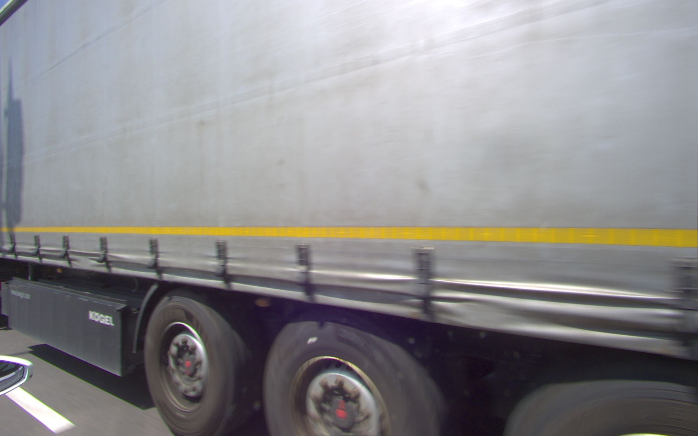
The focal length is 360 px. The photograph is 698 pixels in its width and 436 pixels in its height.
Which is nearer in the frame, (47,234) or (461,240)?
(461,240)

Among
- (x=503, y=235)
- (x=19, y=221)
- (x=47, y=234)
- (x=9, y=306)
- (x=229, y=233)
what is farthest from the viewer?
(x=9, y=306)

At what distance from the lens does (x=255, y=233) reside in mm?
1947

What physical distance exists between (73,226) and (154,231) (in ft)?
5.06

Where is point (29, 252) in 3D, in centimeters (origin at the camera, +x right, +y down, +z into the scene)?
(-355, 29, 395)

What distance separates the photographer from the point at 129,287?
3782 millimetres

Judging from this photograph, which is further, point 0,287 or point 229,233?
point 0,287

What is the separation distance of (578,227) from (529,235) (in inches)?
6.1

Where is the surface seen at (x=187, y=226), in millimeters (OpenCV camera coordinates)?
(-1016, 13, 2239)

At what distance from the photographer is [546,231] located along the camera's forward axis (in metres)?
1.28

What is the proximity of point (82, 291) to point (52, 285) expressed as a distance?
840 millimetres

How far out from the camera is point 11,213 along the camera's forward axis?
13.6 ft

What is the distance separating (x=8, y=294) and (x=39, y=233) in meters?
2.47

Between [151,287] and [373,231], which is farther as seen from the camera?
[151,287]

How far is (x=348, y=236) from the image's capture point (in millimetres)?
1627

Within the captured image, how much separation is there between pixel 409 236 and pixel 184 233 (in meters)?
1.53

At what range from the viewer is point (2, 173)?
432 centimetres

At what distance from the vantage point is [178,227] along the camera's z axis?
89.7 inches

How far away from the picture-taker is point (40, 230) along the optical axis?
151 inches

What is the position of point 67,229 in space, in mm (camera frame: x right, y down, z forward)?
(-2717, 44, 3433)

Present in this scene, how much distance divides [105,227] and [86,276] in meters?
1.91

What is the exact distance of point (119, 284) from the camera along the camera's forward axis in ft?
13.1

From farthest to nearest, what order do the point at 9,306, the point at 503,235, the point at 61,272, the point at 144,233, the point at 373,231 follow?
1. the point at 9,306
2. the point at 61,272
3. the point at 144,233
4. the point at 373,231
5. the point at 503,235
